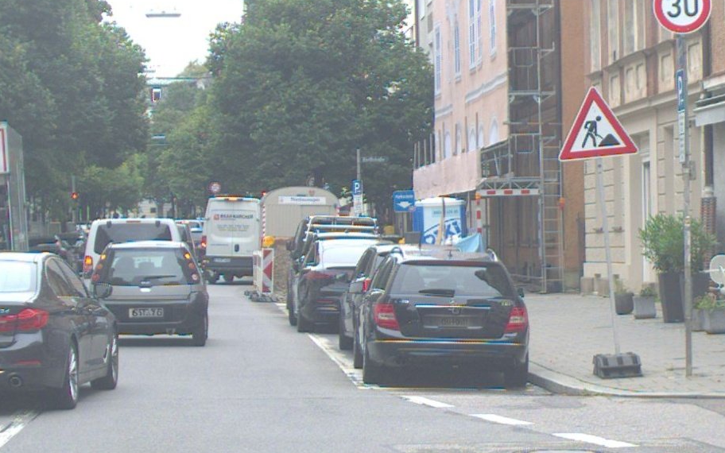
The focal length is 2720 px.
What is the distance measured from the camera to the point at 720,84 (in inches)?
1818

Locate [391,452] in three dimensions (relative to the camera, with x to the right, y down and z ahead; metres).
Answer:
(0.21, 1.60, 19.37)

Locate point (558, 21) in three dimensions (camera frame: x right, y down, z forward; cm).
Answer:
(505, -525, 7036)

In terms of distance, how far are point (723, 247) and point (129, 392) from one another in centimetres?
1426

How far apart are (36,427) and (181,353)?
1239cm

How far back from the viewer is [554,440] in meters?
20.3

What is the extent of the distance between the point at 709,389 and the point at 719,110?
21360mm

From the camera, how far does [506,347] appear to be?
2832 centimetres

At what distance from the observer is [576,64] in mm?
67257

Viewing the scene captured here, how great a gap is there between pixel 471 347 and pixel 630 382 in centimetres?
172

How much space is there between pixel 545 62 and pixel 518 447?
174ft

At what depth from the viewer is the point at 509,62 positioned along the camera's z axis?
67.8m

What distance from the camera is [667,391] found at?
2662 cm

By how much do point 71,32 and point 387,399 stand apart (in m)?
52.0

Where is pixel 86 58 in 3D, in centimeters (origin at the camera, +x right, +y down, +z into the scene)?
(-748, -451, 7390)

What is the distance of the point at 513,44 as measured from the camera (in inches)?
2654

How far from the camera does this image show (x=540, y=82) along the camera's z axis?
7330 centimetres

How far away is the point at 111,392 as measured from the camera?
27.2m
